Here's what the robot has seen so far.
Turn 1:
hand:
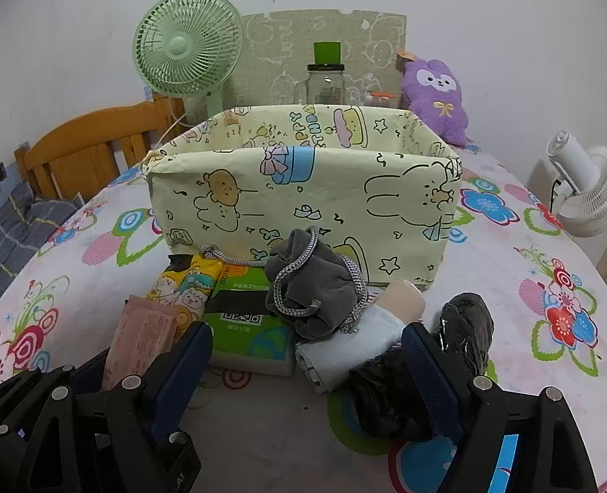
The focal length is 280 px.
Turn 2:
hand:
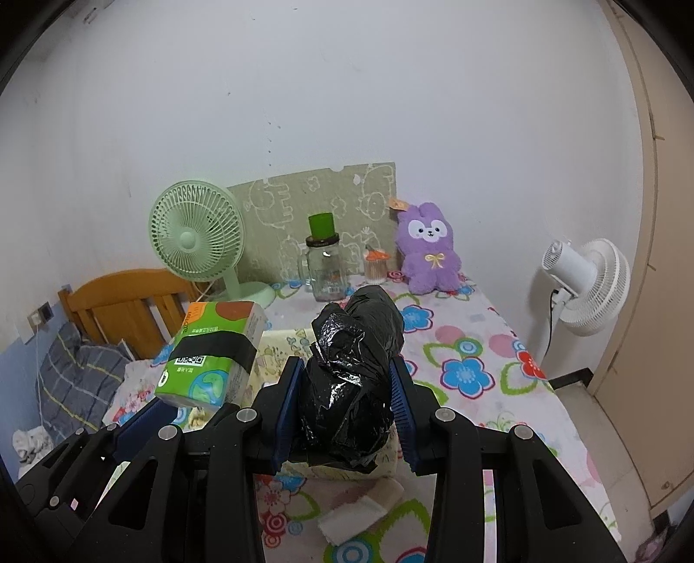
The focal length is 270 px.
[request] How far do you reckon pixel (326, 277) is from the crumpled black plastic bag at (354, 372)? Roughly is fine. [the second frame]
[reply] 479 millimetres
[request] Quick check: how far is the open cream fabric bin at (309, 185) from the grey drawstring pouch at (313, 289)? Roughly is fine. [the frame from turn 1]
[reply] 56 millimetres
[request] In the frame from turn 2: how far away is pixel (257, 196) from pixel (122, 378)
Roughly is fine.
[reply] 781 millimetres
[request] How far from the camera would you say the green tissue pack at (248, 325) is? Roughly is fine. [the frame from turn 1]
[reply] 144 millimetres
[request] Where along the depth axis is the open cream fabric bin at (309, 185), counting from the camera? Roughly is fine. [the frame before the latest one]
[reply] 146 millimetres
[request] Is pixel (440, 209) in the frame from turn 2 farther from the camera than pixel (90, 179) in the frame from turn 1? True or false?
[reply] false
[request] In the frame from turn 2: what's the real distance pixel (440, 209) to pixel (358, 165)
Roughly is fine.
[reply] 232 millimetres
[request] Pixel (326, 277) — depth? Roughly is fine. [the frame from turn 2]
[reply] 567 millimetres
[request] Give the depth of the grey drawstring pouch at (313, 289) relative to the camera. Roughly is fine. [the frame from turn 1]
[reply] 129 millimetres
